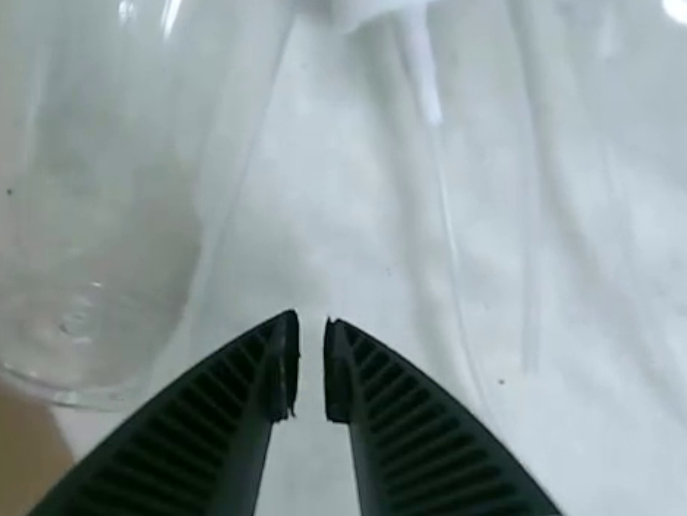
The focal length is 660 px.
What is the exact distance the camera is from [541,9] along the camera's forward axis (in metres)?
0.127

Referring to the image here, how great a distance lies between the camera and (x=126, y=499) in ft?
0.280

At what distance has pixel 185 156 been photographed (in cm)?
13.6

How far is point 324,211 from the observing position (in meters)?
0.139

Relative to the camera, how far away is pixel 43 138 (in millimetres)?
135

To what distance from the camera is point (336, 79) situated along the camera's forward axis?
0.132 metres

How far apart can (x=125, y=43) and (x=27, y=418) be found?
84mm

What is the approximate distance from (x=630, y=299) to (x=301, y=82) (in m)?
0.083

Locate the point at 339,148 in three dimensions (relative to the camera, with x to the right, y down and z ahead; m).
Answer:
(-0.001, -0.022, 0.135)

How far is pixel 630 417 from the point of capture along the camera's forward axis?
0.491ft

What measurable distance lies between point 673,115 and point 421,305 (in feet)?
0.207

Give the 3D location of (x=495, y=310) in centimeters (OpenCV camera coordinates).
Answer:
(3.3, 1.1, 14.4)

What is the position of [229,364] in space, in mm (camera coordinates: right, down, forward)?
(-20, 18, 115)

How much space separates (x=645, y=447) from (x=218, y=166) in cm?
11.5

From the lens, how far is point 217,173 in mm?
137

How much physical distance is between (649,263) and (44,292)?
0.129m

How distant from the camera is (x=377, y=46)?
129 mm

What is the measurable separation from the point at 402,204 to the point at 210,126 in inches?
1.66
